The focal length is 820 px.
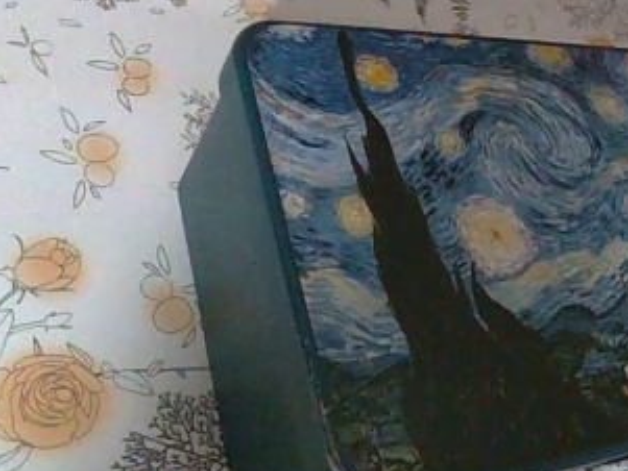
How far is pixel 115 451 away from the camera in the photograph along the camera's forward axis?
0.749 ft

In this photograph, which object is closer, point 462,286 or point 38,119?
point 462,286

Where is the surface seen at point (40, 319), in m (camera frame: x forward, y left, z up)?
(0.237, 0.077, -0.024)

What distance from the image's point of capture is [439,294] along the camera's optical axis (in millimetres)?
197

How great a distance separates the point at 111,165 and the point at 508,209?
0.129 meters

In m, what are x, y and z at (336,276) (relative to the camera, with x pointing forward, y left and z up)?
(0.189, -0.006, -0.009)

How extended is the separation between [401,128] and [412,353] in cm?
6.4

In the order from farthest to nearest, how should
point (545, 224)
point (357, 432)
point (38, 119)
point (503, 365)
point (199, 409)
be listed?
point (38, 119), point (199, 409), point (545, 224), point (503, 365), point (357, 432)

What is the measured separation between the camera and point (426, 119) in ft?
0.730

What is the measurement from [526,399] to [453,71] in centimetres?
9.7

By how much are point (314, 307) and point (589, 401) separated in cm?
7.5

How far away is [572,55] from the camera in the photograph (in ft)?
0.855

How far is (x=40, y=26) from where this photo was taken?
28.1 cm

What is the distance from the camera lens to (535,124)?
0.239 metres

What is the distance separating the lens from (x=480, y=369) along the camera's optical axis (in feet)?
0.630

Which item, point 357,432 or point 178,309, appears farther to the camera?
point 178,309

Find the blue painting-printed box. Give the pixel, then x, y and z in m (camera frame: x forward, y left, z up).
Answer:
(524, 240), at (0.216, -0.057, -0.001)

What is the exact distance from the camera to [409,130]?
218 mm
